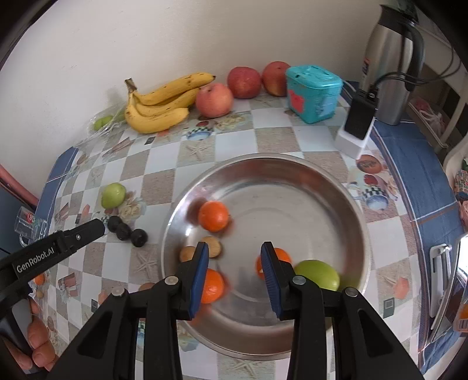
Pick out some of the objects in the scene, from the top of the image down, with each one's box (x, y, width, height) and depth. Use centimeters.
1. red apple: [262, 61, 28, 35], 29.1 cm
2. teal plastic container: [286, 65, 57, 59], 21.7 cm
3. red apple: [227, 67, 34, 32], 30.2 cm
4. yellow banana bunch: [133, 72, 82, 34], 31.8 cm
5. red apple: [196, 83, 37, 35], 28.4 cm
6. yellow banana bunch: [135, 88, 64, 29], 32.9 cm
7. black power adapter: [344, 88, 34, 52], 16.4 cm
8. yellow banana bunch: [125, 91, 64, 43], 32.9 cm
9. clear plastic bag: [85, 104, 40, 32], 39.7 cm
10. green fruit: [93, 115, 20, 16], 40.5 cm
11. large metal bowl: [159, 154, 211, 206], 22.0 cm
12. green fruit: [101, 183, 25, 26], 25.4 cm
13. orange fruit: [198, 201, 32, 31], 20.2 cm
14. black round fruit: [107, 215, 15, 18], 24.1 cm
15. black round fruit: [116, 222, 16, 19], 23.1 cm
16. black round fruit: [130, 229, 18, 18], 22.1 cm
17. orange fruit: [256, 248, 36, 31], 16.7 cm
18. green fruit: [294, 260, 46, 31], 14.8 cm
19. orange fruit: [201, 268, 24, 36], 16.6 cm

